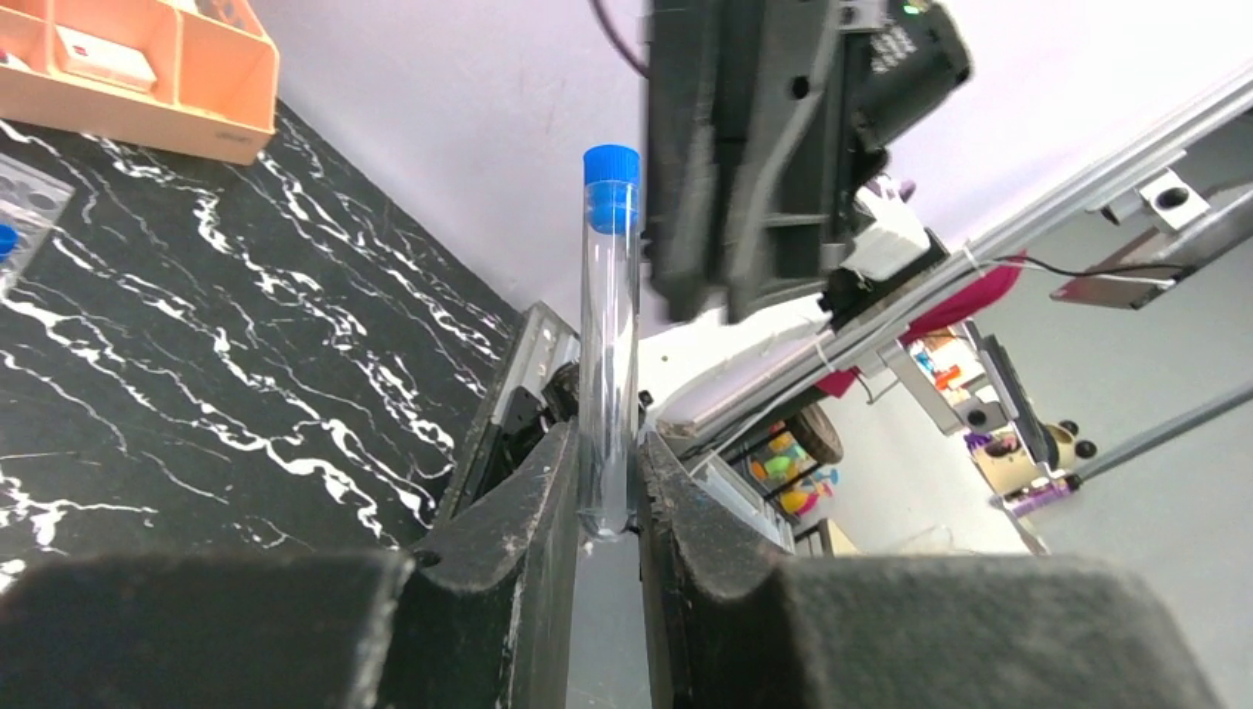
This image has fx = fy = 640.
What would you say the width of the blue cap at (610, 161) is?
about 1.0 cm

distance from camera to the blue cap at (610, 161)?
about 13.6 cm

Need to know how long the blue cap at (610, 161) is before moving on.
about 1.9 cm

